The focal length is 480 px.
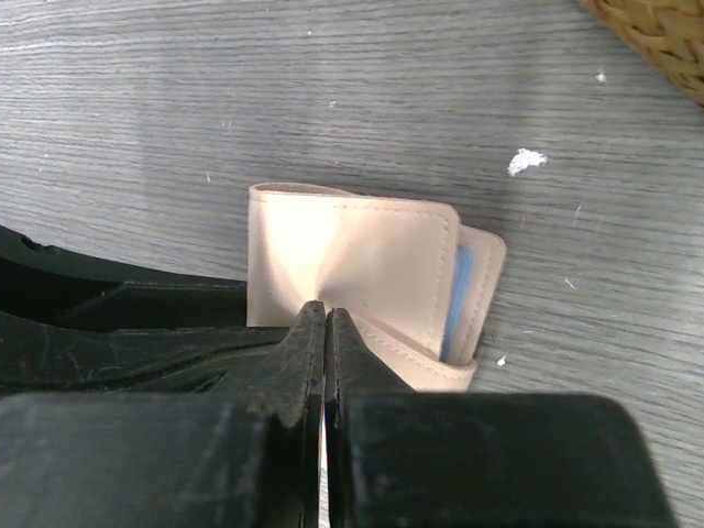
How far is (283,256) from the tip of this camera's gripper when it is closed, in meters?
0.024

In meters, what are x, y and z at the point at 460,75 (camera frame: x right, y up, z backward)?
(0.031, 0.054, -0.138)

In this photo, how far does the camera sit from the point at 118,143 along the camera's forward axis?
0.203 m

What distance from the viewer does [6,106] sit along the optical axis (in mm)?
229

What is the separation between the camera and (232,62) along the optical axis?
0.553 ft

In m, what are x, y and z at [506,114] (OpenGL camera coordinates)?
(0.044, 0.042, -0.136)

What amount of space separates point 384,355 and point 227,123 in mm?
103

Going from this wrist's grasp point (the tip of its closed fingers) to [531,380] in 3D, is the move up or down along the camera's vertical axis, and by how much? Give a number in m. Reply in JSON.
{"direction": "down", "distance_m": 0.019}

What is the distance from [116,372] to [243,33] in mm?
122

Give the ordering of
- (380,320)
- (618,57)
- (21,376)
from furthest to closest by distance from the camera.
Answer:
1. (380,320)
2. (618,57)
3. (21,376)

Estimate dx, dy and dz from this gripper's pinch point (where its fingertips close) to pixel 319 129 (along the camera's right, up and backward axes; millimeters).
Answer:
(-3, 63, -12)

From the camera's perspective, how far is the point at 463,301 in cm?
14.8

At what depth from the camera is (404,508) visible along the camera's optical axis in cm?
3.0

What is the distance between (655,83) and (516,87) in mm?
33

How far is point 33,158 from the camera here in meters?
0.230

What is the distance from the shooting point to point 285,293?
15.4 cm

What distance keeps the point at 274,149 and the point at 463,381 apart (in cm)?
10.2

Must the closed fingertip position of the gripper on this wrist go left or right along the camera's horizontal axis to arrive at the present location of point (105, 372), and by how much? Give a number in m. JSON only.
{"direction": "left", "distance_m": 0.045}

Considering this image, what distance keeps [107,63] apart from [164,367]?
0.147 m

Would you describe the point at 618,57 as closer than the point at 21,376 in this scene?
No

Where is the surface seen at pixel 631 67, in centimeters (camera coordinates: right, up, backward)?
(7.0, 4.9, -12.1)

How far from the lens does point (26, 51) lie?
0.699ft

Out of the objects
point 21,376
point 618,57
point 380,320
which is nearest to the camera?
point 21,376

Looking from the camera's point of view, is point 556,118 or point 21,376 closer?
point 21,376

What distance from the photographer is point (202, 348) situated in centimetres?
12.6

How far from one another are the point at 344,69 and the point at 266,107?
3.3 cm
